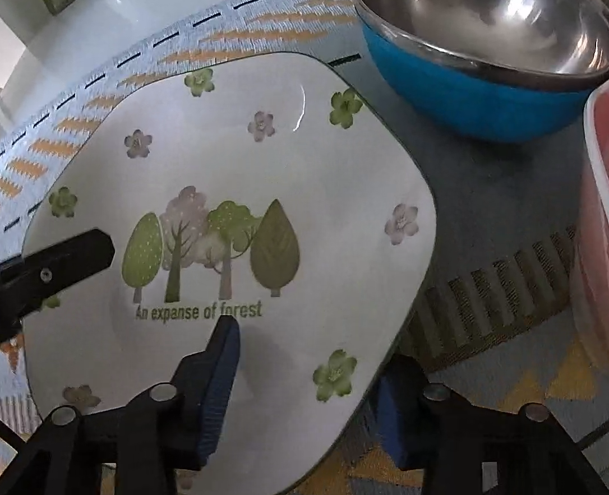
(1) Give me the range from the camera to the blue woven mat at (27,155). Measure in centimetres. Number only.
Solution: 23
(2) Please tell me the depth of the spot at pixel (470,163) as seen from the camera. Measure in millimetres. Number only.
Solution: 137
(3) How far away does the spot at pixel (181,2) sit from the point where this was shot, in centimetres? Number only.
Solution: 27
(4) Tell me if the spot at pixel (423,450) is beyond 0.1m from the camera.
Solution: no
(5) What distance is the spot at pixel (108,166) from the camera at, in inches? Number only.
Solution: 6
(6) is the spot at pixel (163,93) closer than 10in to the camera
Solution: yes
